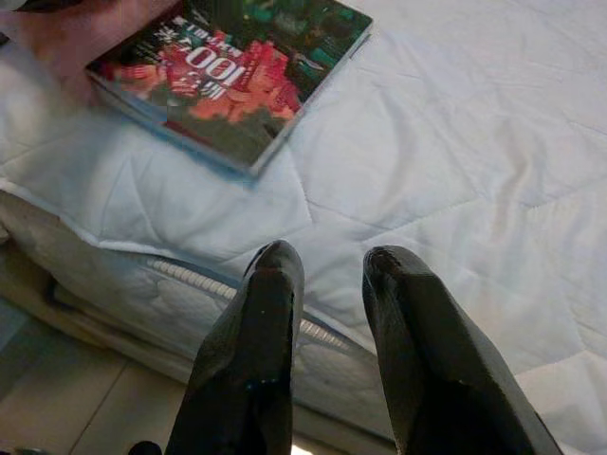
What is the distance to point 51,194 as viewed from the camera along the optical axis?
0.290 m

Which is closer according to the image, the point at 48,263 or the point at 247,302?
the point at 247,302

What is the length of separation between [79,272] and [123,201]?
15.0 centimetres

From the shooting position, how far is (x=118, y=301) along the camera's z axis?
404 mm

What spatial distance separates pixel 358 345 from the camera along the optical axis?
27.7cm

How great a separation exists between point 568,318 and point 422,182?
0.396ft

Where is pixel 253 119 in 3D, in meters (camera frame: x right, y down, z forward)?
(-0.037, -0.076, 0.280)

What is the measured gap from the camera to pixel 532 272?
0.784 ft

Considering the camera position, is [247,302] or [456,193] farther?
[456,193]

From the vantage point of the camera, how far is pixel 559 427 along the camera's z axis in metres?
0.231

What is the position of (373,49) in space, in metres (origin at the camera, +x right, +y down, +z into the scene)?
(0.060, -0.151, 0.331)

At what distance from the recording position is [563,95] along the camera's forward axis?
30.7 centimetres

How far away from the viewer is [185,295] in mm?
326

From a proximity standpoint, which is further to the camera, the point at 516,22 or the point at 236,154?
the point at 516,22

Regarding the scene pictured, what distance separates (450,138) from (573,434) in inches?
7.97

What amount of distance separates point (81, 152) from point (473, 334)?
30.2 cm

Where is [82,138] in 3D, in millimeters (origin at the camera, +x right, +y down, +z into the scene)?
(-166, -64, 285)

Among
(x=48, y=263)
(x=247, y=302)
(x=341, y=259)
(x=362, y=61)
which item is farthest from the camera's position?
(x=48, y=263)

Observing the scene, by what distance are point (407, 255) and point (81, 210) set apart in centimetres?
27.8

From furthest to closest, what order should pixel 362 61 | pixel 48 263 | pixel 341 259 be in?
1. pixel 48 263
2. pixel 362 61
3. pixel 341 259

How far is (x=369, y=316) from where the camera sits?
4.05 inches

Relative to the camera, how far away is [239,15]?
0.322 metres

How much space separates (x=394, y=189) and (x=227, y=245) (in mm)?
124
